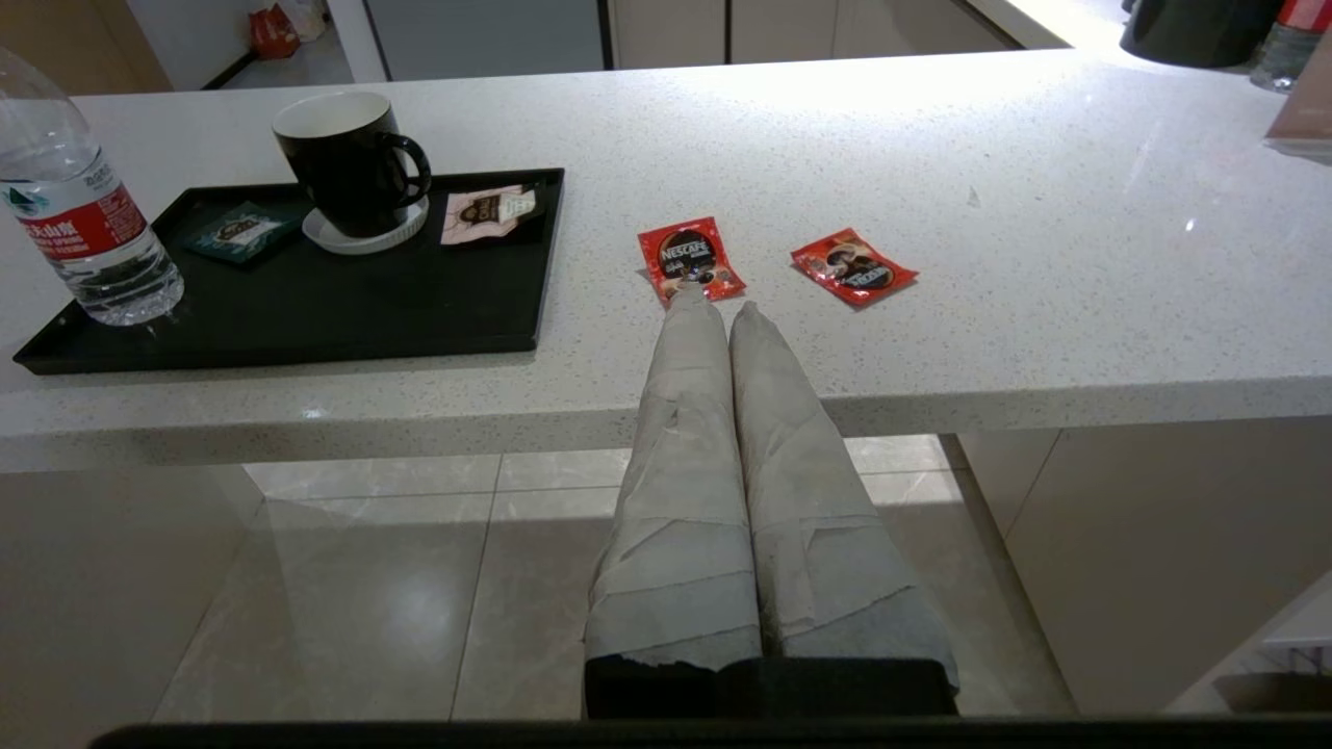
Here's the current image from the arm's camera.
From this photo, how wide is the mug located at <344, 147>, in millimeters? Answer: It measures about 88 mm.
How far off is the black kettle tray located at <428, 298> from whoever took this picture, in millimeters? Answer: About 510 mm.
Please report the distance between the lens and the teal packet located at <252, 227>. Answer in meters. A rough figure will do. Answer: Around 0.58 m.
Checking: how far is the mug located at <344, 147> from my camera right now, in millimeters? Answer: Somewhere near 505 mm.
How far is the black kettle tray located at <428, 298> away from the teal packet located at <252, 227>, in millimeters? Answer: Best guess: 206 mm.
